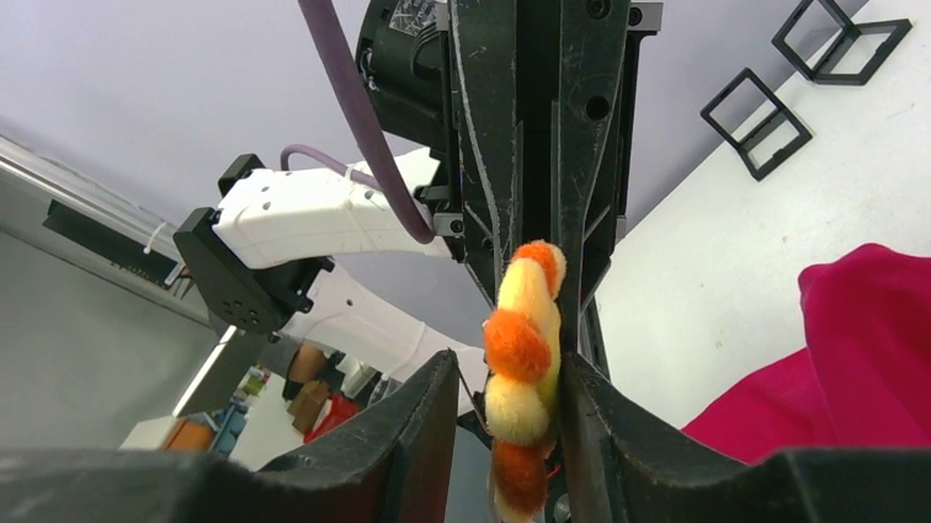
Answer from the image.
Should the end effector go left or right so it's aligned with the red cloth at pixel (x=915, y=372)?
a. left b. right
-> b
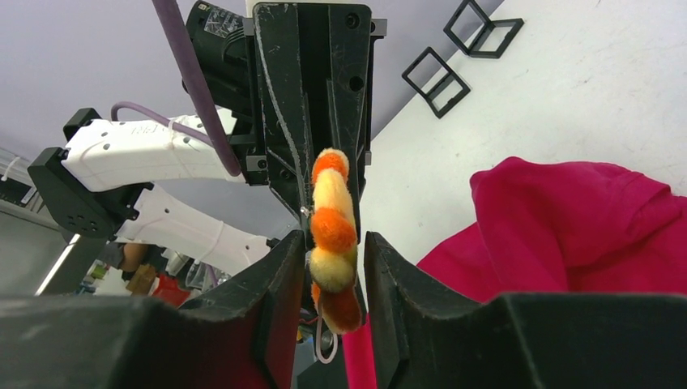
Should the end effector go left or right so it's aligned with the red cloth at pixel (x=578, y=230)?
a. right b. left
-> a
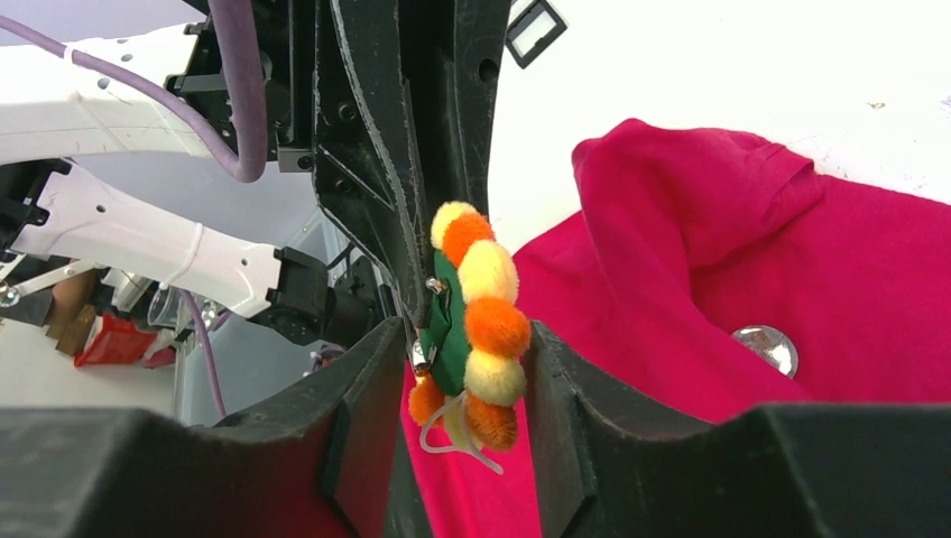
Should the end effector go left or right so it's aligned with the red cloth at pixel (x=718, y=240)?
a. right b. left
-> a
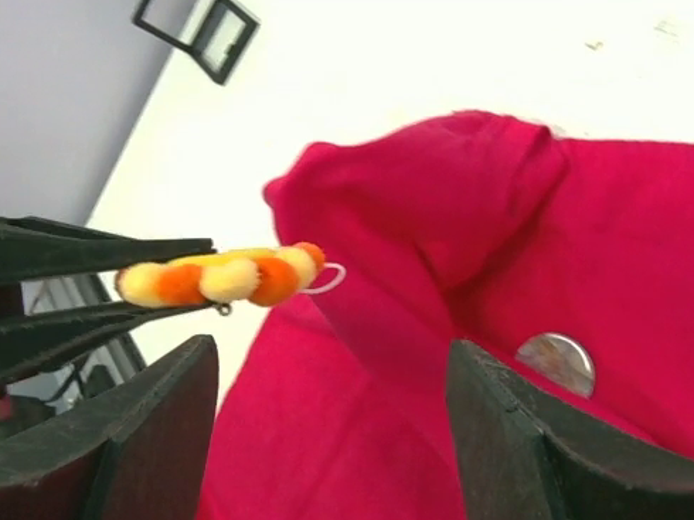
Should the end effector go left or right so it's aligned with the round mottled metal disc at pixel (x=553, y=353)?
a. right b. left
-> a
